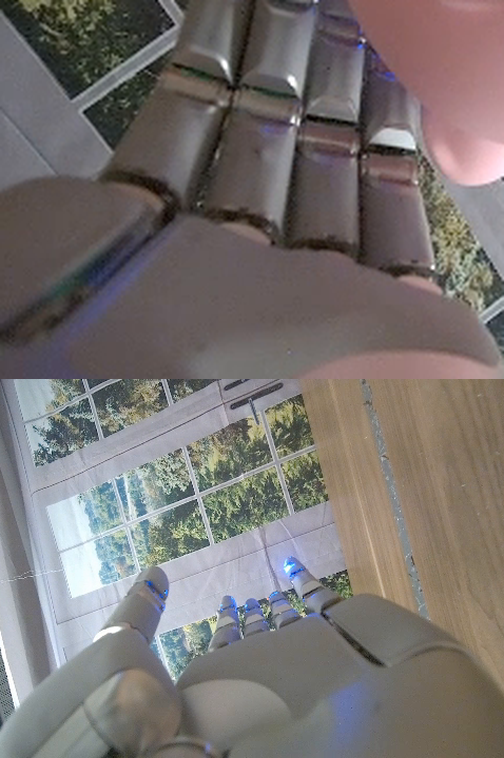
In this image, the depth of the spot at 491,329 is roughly 53.1 cm.
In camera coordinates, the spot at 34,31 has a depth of 50.6 cm.
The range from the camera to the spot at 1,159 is 53.6 cm.
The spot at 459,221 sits 50.6 cm from the camera.
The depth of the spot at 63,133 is 52.5 cm.
